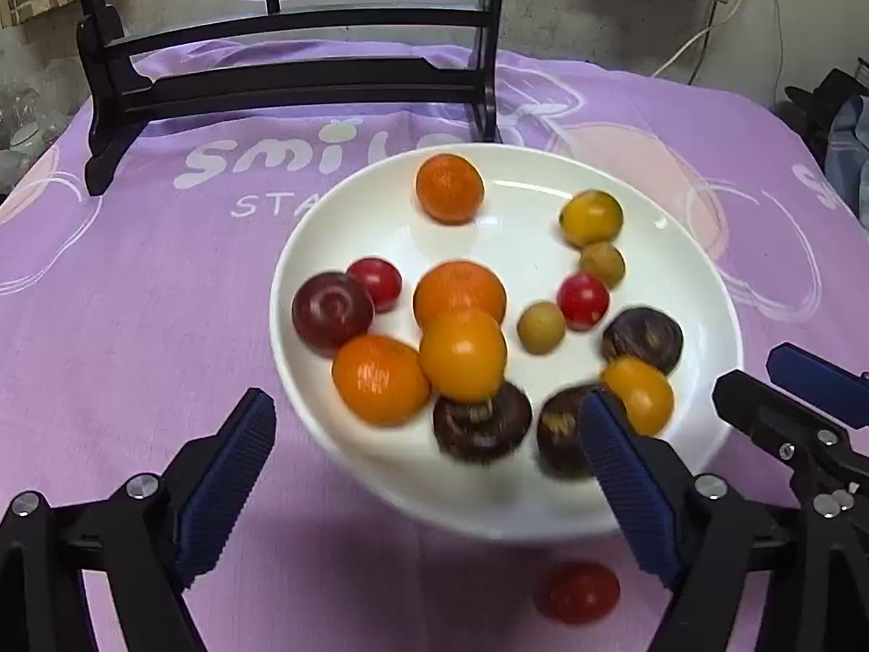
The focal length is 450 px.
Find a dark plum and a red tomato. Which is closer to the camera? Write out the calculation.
Dark plum: at (332, 310), depth ≈ 19.6 cm
Red tomato: at (580, 593), depth ≈ 13.6 cm
Comparison: 13.6 < 19.6
Closer: red tomato
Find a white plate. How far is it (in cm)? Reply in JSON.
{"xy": [676, 250], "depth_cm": 26.3}
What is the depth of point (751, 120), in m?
0.427
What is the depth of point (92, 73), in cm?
28.7
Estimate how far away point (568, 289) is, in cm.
22.9
